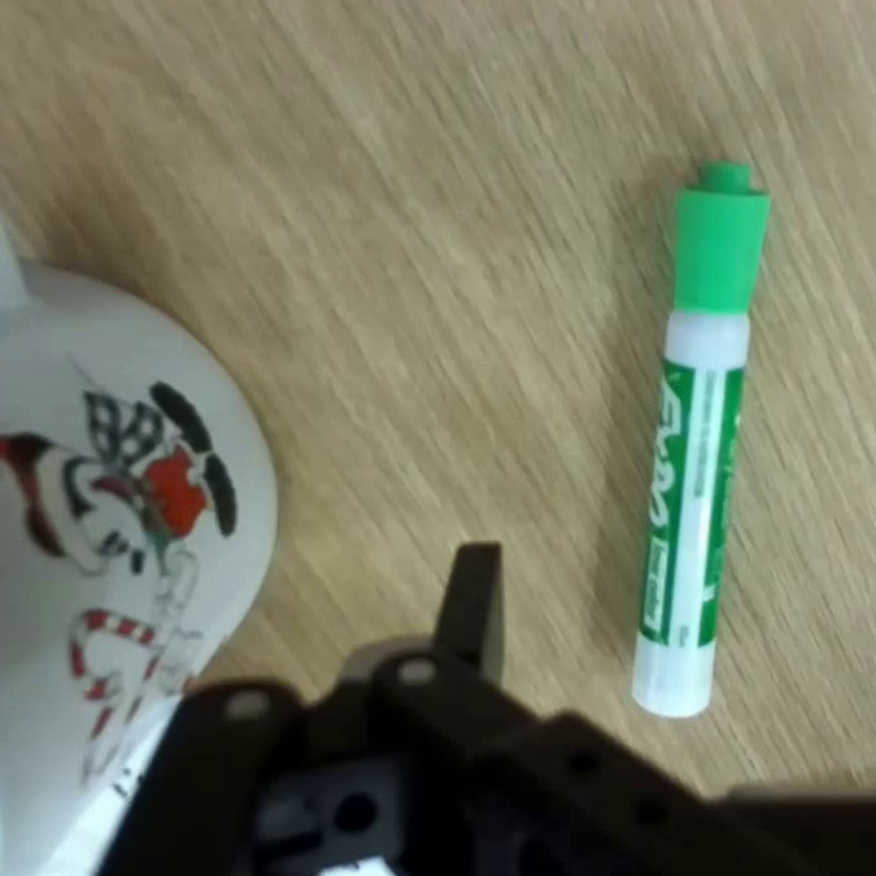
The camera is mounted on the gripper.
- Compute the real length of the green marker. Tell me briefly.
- 11cm end to end.
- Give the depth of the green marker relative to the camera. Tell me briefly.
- Around 18cm.
